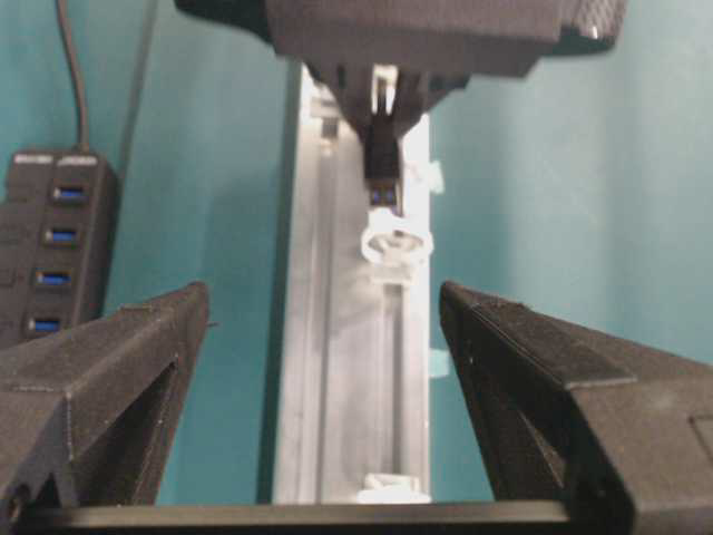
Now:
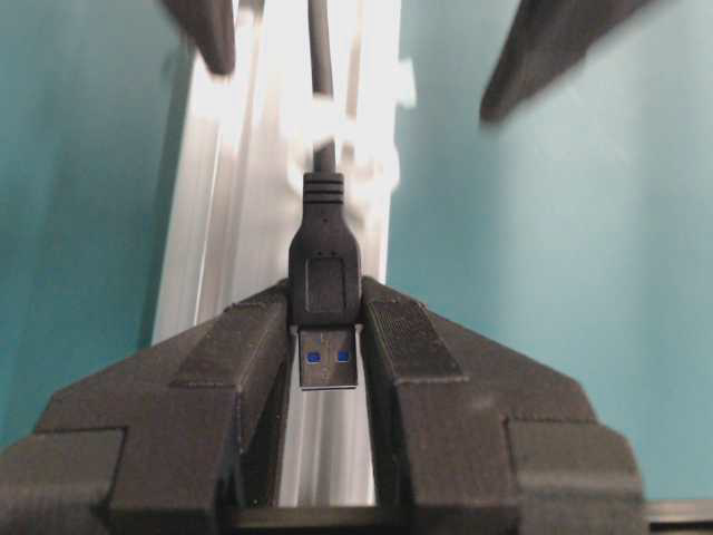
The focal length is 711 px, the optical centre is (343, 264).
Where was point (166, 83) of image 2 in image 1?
[272, 188]
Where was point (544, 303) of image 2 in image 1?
hidden
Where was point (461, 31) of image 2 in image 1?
[473, 137]
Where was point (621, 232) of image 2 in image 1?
[595, 272]
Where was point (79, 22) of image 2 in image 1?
[210, 151]
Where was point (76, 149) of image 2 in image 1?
[215, 238]
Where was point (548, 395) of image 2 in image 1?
on the gripper
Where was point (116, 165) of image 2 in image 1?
[243, 247]
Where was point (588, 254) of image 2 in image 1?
[572, 289]
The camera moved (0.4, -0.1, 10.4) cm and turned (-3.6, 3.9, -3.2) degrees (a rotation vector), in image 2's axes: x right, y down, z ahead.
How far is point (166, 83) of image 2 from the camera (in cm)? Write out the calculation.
In image 1: (272, 188)
Lens distortion: small
Without the rotation = (272, 188) rotated by (3.6, -3.9, 3.2) degrees = (228, 136)
Shift in x = 228 − 166 = 62 px
Pixels from centre = 228 − 343 = -115 px
Depth = (focal length × move right − pixels from centre × move ahead) ÷ shift = (711 × 0.4 − (-115) × 10.4) ÷ 62 = (284.4 − (-1196)) ÷ 62 = 1480.4 ÷ 62 = 23.9 cm
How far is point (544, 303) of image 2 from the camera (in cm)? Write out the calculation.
In image 1: hidden, so can't triangulate
Estimated depth ≈ 22.2 cm
